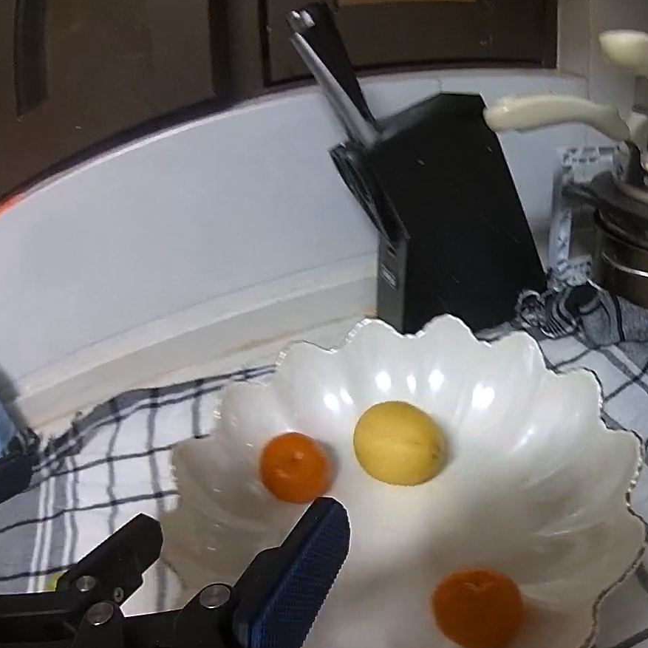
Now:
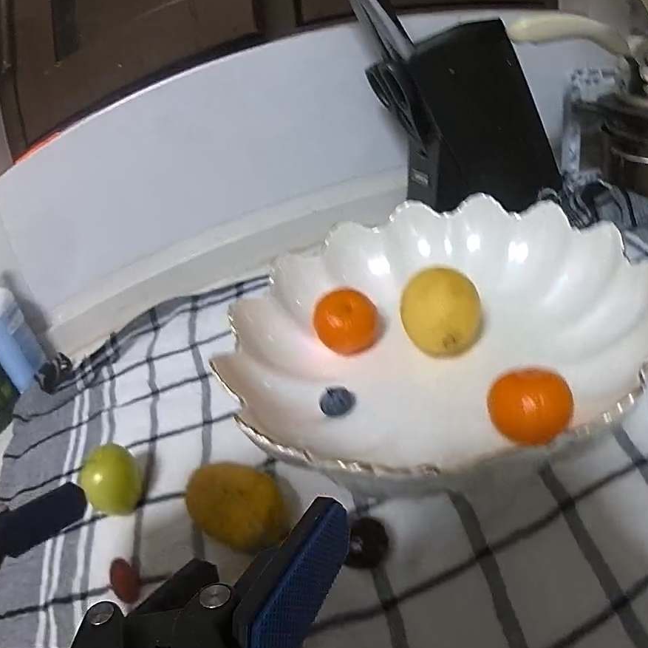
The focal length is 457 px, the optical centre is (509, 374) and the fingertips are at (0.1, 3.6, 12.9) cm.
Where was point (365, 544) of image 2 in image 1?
out of view
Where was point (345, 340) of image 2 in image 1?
[293, 490]
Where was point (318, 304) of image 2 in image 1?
[265, 450]
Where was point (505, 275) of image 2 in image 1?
[469, 418]
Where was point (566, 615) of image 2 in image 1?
out of view
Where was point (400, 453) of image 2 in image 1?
[338, 642]
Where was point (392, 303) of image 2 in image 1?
[346, 440]
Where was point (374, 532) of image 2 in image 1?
out of view
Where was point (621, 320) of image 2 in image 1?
[590, 512]
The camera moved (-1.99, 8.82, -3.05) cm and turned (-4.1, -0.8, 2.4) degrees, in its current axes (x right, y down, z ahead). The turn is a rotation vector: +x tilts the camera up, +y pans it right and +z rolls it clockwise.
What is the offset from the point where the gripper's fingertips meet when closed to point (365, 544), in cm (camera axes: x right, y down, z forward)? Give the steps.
Same point in image 1: out of view, so can't triangulate
Depth ≈ 20.0 cm
Right of the camera ≈ -6.9 cm
Down from the camera ≈ 8.1 cm
Offset = (right, down, depth) - fingertips = (-6.9, 8.1, 20.0) - (0.1, 3.6, 12.9) = (-7.0, 4.5, 7.1) cm
Would the fingertips close on that exact spot? no
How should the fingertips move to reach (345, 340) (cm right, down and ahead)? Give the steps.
Same point in image 1: (293, 490)
Lens distortion: too large to triangulate
Depth ≈ 30.6 cm
Right of the camera ≈ -11.5 cm
Down from the camera ≈ -2.3 cm
Offset = (right, down, depth) - fingertips = (-11.5, -2.3, 30.6) - (0.1, 3.6, 12.9) = (-11.6, -5.9, 17.7) cm
Would the fingertips close on that exact spot? no
